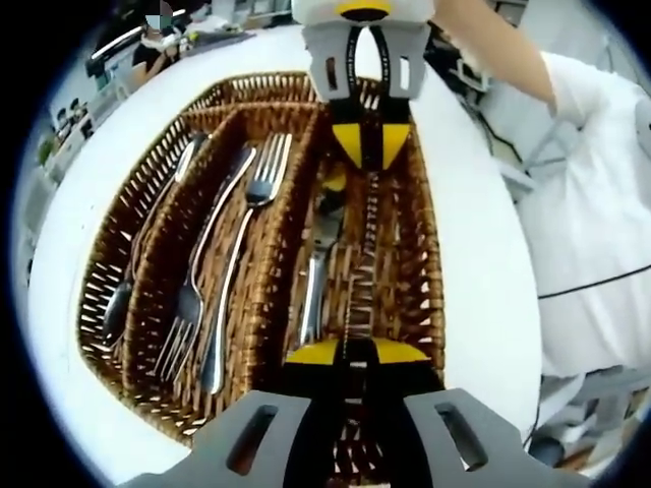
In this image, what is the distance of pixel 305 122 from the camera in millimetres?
170

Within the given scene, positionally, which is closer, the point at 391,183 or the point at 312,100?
the point at 391,183

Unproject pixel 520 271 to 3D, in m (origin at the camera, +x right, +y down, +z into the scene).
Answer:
(0.178, 0.022, 0.167)

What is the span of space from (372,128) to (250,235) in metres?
0.13

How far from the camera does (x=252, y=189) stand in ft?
0.50

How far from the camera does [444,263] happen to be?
0.16 m

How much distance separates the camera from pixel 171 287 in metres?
0.11

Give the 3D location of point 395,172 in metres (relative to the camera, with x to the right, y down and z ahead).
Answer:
(0.044, -0.071, 0.183)

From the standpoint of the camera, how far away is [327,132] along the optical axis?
17.9cm

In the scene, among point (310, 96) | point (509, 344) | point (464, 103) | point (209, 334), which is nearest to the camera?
point (209, 334)

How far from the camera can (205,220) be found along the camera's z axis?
141mm

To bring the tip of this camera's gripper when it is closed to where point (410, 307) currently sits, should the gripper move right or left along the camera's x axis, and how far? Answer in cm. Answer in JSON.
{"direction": "right", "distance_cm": 4.0}

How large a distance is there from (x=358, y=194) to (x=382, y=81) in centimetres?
9.6

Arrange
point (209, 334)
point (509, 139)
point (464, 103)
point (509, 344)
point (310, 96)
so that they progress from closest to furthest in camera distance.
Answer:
point (209, 334), point (509, 344), point (310, 96), point (509, 139), point (464, 103)

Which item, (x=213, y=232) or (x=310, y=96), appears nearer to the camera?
(x=213, y=232)

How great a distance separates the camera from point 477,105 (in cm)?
197.6

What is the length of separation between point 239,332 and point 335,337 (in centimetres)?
5.9

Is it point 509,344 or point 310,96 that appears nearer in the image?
point 509,344

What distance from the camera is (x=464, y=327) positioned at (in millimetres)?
138

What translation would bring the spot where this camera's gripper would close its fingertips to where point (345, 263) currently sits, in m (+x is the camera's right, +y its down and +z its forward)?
(0.002, -0.042, 0.019)

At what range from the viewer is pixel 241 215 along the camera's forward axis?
146 millimetres

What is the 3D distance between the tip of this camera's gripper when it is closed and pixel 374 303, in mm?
28

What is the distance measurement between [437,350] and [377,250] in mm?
83

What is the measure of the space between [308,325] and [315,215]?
78 millimetres

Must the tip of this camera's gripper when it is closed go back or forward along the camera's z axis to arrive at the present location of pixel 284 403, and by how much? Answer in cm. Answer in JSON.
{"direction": "back", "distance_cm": 6.8}

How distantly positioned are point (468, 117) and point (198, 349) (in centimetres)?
48.7

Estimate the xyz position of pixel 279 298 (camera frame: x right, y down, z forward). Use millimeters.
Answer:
(-36, 26, 110)
